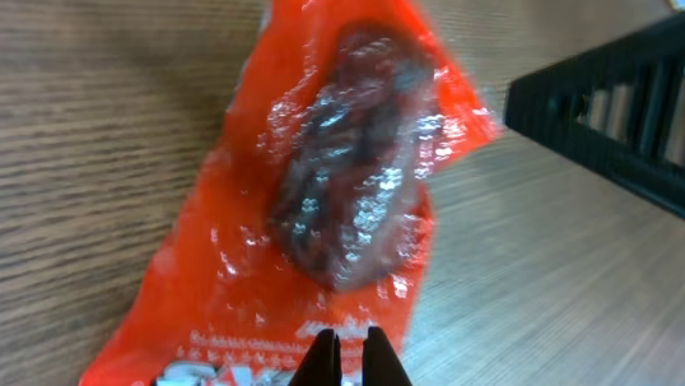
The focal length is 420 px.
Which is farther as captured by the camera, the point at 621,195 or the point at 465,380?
the point at 621,195

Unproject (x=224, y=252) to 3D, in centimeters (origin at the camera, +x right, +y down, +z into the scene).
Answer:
(-3.4, 1.7, 12.1)

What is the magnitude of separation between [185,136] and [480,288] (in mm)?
175

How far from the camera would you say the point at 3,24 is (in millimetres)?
100

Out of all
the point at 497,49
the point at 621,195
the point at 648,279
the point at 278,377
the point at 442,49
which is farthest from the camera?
the point at 648,279

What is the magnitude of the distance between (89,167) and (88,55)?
0.029m

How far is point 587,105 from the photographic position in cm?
11.8

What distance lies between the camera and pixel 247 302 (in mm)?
122

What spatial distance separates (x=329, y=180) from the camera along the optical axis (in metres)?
0.116

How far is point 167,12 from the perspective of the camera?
0.121 metres

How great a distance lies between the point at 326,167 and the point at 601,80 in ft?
0.260

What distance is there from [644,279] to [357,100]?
429 millimetres

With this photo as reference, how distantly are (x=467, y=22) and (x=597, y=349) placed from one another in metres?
0.302

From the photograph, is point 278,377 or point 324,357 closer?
point 324,357

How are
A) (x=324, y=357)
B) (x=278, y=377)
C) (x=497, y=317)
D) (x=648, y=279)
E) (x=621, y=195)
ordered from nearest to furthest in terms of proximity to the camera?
(x=324, y=357), (x=278, y=377), (x=497, y=317), (x=621, y=195), (x=648, y=279)

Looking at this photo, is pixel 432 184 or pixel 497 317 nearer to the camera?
pixel 432 184

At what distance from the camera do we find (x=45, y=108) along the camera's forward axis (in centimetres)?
10.6

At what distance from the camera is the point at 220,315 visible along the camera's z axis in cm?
12.0

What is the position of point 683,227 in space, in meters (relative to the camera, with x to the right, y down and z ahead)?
(0.401, 0.040, 0.469)

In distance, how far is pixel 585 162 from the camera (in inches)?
4.48

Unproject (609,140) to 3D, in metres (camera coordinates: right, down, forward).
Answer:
(0.073, -0.014, 0.110)

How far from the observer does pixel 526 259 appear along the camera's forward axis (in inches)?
10.01
